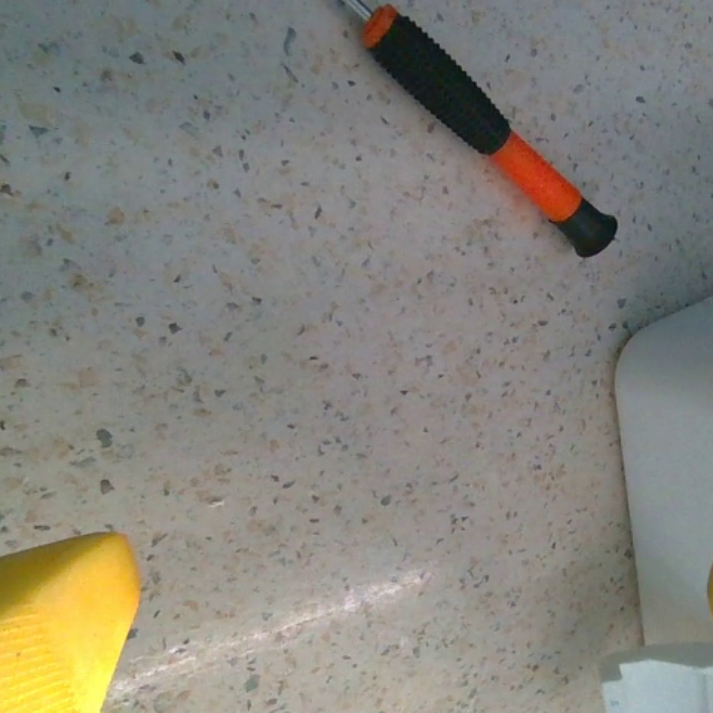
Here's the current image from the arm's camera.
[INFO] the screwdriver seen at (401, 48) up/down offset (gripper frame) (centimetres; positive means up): 7.6
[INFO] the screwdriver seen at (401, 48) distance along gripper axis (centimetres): 9.4
